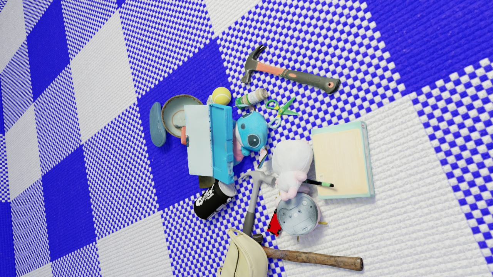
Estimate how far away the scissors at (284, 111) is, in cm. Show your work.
Edge pixels: (266, 102), (295, 99)
Real size parallel to the image plane ≈ 8.8 cm
Apparent size = √((295 - 266)² + (102 - 99)²) = 29 px
Focal length ≈ 350 px
Depth = focal length × real size / apparent size = 350 × 8.8 / 29 = 106.2 cm
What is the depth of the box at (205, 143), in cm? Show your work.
Edge pixels: (214, 103), (218, 180)
Real size parallel to the image plane ≈ 24.4 cm
Apparent size = √((218 - 214)² + (180 - 103)²) = 77 px
Depth = focal length × real size / apparent size = 350 × 24.4 / 77 = 110.9 cm
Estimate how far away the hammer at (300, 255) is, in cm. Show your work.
Edge pixels: (252, 237), (363, 263)
Real size parallel to the image plane ≈ 31.7 cm
Apparent size = √((363 - 252)² + (263 - 237)²) = 114 px
Depth = focal length × real size / apparent size = 350 × 31.7 / 114 = 97.3 cm
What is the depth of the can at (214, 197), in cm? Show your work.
Edge pixels: (199, 217), (234, 184)
Real size parallel to the image plane ≈ 16.1 cm
Apparent size = √((234 - 199)² + (217 - 184)²) = 48 px
Depth = focal length × real size / apparent size = 350 × 16.1 / 48 = 117.4 cm
